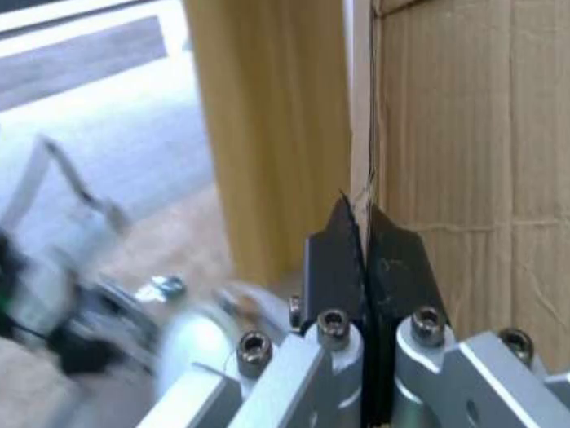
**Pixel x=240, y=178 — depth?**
35.2 inches.

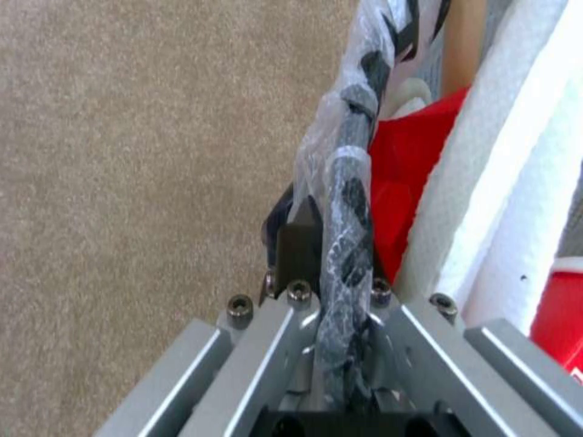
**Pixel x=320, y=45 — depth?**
20.2 inches.

